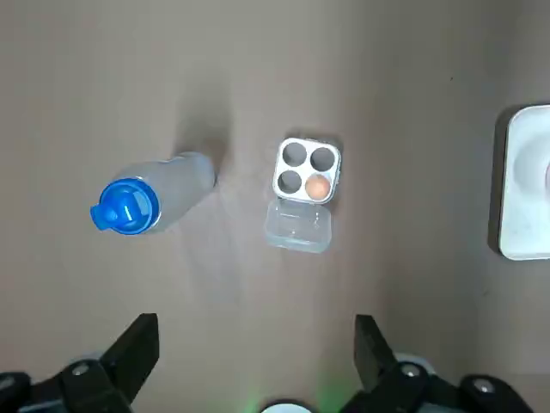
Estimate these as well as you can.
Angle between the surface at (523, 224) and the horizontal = 1°
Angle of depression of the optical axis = 77°
